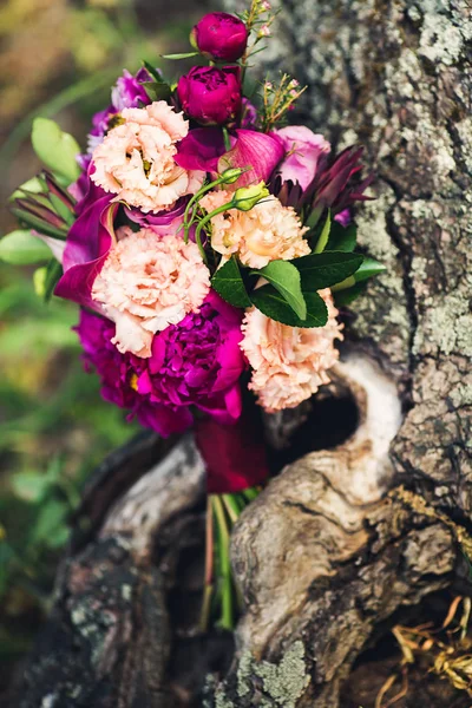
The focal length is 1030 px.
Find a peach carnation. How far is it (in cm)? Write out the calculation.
Position in the image: (149, 286)
Endpoints: (116, 343), (177, 236)
Size in pixels = sqrt((177 - 116)**2 + (343 - 236)**2) = 123 px
True size ~ 7.2 cm
Distance = focal length * true size / size in pixels = 1030 * 7.2 / 123 = 60.3 cm
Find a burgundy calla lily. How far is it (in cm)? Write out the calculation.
Position in the image: (238, 155)
Endpoints: (178, 149), (282, 157)
Size in pixels = sqrt((282 - 178)**2 + (157 - 149)**2) = 104 px
True size ~ 6.2 cm
Distance = focal length * true size / size in pixels = 1030 * 6.2 / 104 = 61.4 cm
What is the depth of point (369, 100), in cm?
70.7
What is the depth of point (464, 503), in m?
0.65
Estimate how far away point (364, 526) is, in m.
0.68
